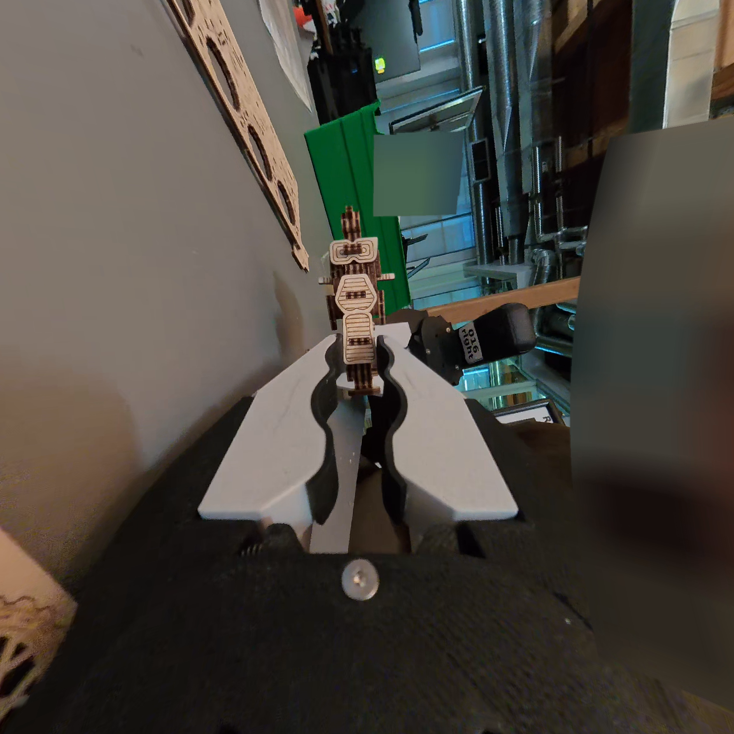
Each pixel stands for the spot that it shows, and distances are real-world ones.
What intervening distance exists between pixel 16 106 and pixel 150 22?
97 millimetres

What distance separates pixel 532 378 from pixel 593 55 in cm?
347.9

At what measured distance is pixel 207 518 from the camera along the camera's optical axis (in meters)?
0.063

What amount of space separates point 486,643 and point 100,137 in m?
0.148

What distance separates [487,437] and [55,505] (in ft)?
0.316

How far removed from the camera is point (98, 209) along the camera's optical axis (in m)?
0.085

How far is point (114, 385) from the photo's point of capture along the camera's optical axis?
0.263 feet

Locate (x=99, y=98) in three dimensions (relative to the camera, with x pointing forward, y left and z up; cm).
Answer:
(9.2, 7.9, 7.9)

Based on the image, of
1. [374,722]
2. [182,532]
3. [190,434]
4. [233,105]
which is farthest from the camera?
[233,105]

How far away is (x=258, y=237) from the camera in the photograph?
0.191 m

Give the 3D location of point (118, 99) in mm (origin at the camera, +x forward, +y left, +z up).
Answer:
(100, 79, 85)

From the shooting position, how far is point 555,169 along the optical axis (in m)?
3.827

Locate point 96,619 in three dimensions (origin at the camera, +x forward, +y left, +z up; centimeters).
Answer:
(4.9, 4.2, -3.9)

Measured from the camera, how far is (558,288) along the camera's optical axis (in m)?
2.772

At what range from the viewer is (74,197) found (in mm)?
79

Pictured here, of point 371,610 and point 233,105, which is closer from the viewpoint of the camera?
point 371,610

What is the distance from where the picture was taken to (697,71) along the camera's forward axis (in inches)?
72.64

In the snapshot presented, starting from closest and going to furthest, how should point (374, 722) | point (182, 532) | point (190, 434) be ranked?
1. point (374, 722)
2. point (182, 532)
3. point (190, 434)

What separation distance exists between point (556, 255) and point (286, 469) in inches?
176.25

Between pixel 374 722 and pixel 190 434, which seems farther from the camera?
pixel 190 434

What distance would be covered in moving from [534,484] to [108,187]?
0.450 feet

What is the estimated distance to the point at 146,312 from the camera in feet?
0.310
